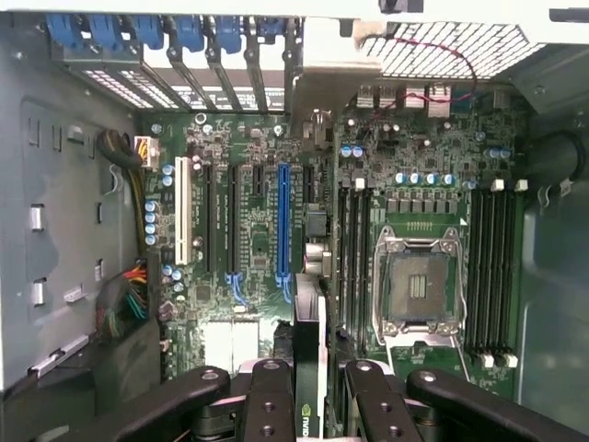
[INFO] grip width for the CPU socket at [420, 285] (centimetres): 7.9
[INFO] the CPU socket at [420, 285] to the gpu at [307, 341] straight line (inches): 8.4
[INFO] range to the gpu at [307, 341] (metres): 0.126
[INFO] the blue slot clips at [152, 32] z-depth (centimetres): 17.7
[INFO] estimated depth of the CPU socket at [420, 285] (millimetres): 312
